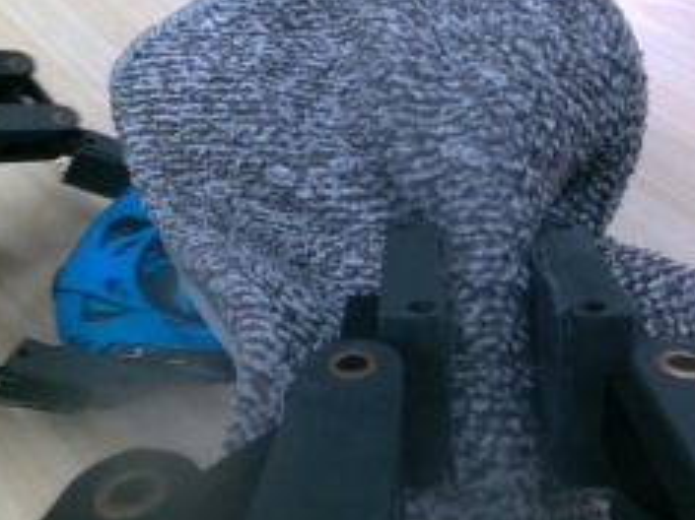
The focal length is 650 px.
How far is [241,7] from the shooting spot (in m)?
0.12

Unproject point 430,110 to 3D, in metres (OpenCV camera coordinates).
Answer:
(0.013, -0.024, 0.101)

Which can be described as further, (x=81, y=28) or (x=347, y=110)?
(x=81, y=28)

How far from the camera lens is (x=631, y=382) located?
0.07 meters

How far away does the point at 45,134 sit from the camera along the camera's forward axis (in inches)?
8.21

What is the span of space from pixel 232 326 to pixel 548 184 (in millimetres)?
52

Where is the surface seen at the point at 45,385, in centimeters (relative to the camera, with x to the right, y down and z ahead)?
(-7.9, 3.3, 18.3)

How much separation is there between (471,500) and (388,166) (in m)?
0.05

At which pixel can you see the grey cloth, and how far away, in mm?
(388, 122), 104 mm

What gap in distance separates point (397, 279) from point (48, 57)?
276 millimetres

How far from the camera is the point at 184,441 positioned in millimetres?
203

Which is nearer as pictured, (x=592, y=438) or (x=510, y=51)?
(x=592, y=438)

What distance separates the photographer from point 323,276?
0.326 ft

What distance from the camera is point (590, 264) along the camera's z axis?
0.08 m

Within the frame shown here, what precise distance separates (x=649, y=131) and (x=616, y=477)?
0.652 ft

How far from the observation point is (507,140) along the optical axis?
0.10 metres

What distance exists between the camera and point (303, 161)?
0.11 m

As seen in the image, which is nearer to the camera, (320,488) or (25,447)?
(320,488)
